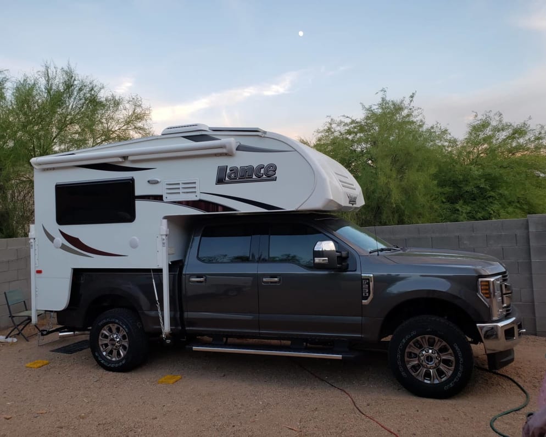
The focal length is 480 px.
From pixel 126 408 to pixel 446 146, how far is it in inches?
604

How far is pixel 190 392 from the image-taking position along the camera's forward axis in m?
5.46

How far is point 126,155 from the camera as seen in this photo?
20.7 feet

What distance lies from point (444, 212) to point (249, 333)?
467 inches

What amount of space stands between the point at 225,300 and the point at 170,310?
802mm

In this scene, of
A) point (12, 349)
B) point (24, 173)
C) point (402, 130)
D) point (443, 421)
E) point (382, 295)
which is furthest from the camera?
point (402, 130)

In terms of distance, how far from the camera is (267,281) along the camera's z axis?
5676mm

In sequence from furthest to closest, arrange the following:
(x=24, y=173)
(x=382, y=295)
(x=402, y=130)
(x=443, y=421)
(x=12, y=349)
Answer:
(x=402, y=130)
(x=24, y=173)
(x=12, y=349)
(x=382, y=295)
(x=443, y=421)

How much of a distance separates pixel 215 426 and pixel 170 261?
2.31 meters

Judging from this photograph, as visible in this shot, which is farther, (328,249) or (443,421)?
(328,249)

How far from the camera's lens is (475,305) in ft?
16.1

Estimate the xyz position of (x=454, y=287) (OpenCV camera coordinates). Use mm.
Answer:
(1876, 715, 4973)

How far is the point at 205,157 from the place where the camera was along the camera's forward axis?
6.02 m

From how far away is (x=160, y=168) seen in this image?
6.22 m

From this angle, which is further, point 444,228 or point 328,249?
point 444,228

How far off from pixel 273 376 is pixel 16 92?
10.3 metres

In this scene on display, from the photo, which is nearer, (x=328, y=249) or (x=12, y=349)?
(x=328, y=249)

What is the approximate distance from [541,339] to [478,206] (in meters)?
10.00

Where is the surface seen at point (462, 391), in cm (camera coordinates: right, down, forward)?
(203, 185, 515)

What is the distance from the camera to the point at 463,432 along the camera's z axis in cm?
415

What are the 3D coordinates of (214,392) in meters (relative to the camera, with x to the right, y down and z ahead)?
(-0.66, 1.96, 5.45)

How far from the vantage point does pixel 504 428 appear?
166 inches

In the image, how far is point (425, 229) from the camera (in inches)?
316
